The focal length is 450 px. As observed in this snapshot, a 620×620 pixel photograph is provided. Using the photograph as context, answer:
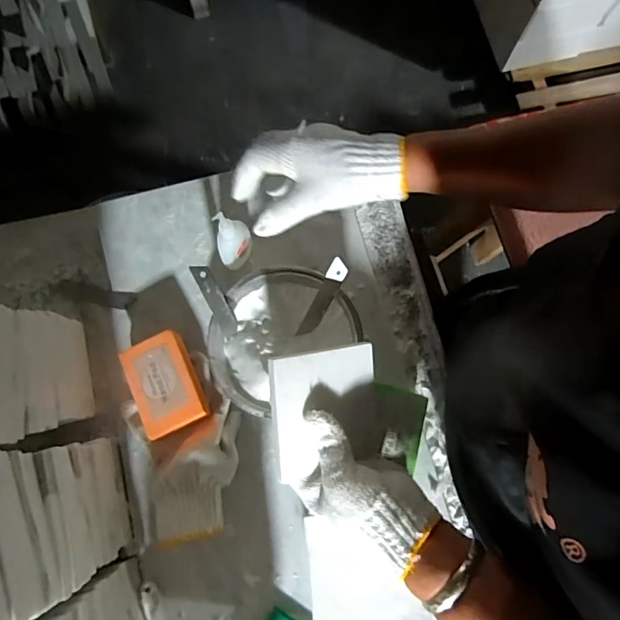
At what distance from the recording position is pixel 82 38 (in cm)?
121.3

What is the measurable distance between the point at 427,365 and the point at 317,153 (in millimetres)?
252

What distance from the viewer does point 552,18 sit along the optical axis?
1.18 metres

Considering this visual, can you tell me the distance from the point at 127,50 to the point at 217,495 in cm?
156.7

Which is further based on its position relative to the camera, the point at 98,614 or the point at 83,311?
the point at 83,311

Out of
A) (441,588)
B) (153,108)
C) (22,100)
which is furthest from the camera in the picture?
(153,108)

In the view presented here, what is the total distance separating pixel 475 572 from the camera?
0.32 meters

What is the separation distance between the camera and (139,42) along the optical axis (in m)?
1.47

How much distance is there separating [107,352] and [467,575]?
0.39m

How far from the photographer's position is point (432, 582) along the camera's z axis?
1.031 ft

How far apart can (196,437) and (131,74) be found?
1.46 meters

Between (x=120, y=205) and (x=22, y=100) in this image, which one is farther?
(x=22, y=100)

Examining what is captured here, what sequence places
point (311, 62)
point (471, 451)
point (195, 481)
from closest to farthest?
point (471, 451), point (195, 481), point (311, 62)

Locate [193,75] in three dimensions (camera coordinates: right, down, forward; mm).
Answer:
(-396, -797, 1499)

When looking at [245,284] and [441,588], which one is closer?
[441,588]

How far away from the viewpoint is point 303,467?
367 millimetres

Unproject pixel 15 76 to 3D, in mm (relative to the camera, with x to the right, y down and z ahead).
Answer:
(-765, -607, 1135)

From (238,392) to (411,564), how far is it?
20.6 cm

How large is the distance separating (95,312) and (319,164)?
11.66 inches

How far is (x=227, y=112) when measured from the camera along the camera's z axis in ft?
4.84

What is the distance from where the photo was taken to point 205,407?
1.392 feet

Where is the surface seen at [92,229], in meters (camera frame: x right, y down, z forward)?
(-0.252, -0.094, 0.509)

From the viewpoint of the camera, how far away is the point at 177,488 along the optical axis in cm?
41.4
